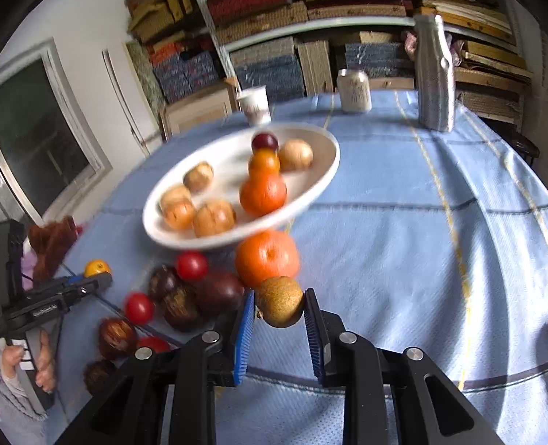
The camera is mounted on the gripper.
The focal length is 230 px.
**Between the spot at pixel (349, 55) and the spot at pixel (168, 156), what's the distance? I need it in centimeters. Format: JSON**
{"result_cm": 107.6}

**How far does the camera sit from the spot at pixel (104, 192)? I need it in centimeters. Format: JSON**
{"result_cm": 110.5}

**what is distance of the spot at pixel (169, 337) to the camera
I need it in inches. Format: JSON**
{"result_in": 6.3}

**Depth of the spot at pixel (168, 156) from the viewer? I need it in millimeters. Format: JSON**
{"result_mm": 538}

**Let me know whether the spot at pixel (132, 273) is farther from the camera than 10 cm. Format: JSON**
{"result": true}

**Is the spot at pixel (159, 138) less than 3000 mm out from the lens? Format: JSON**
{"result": true}

